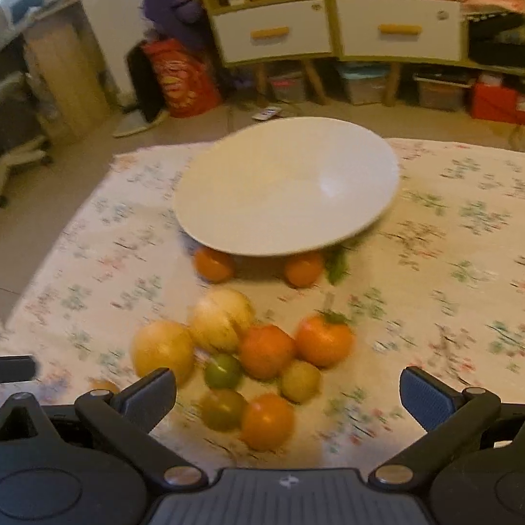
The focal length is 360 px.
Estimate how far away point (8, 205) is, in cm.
129.8
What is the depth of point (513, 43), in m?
0.671
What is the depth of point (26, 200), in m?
1.255
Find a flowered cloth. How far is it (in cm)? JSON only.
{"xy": [519, 276], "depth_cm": 24.4}
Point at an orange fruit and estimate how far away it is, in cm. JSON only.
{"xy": [267, 418], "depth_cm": 20.3}
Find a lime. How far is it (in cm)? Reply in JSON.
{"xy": [300, 381], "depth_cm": 21.9}
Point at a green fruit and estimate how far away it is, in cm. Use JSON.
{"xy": [222, 370], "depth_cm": 23.3}
